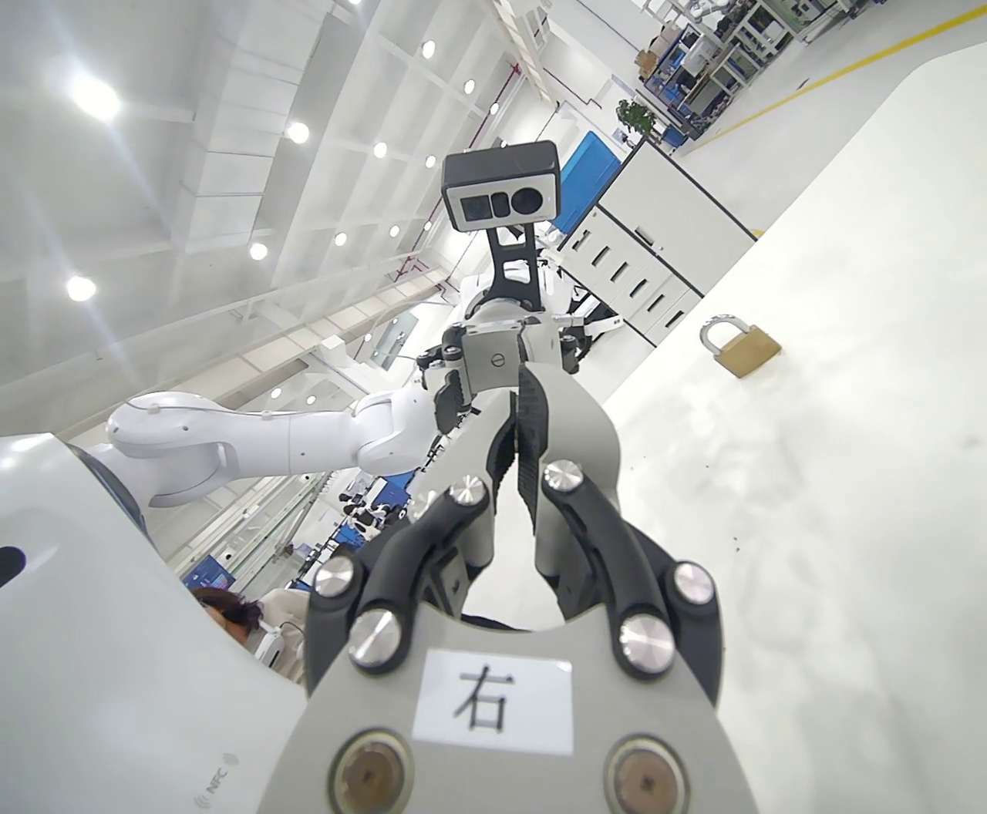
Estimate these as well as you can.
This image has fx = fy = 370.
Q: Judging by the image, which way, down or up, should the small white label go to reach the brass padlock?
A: up
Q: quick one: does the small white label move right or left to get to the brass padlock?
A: right
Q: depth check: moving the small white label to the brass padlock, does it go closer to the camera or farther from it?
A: farther
